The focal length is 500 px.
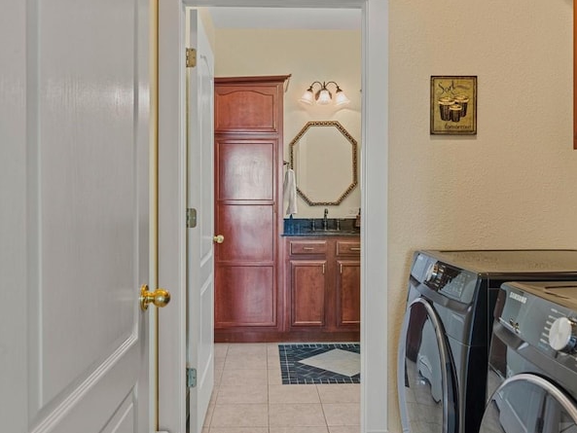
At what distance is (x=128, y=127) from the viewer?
1072 millimetres

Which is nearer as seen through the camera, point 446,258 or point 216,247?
point 446,258

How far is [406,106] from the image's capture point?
2.15 meters

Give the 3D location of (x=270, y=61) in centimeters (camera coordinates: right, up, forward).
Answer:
(-16, 144, 469)

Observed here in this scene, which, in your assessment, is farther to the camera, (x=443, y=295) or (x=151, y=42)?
(x=151, y=42)

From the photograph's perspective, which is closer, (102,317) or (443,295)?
(102,317)

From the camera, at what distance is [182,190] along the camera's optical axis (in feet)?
7.03

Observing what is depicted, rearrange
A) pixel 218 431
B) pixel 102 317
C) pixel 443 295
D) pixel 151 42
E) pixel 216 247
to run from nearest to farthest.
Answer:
pixel 102 317 < pixel 443 295 < pixel 151 42 < pixel 218 431 < pixel 216 247

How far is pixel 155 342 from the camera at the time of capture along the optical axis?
2.09 m

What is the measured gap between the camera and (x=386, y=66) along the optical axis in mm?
2116

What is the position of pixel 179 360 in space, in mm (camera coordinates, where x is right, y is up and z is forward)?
(-459, -607, 2122)

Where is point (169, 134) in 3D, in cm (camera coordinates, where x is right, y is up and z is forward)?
(-49, 34, 209)

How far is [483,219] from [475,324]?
0.91m

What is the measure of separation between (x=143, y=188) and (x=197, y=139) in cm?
114

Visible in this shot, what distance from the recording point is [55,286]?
0.72m

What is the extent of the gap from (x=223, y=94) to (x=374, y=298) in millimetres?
2602

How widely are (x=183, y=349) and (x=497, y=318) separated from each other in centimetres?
138

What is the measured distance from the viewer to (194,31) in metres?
2.28

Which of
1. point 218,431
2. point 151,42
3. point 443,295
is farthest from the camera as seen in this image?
point 218,431

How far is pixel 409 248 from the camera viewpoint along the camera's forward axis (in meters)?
2.16

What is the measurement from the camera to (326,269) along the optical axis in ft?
13.7

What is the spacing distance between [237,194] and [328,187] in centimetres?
100

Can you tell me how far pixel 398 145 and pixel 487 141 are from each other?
0.39 metres
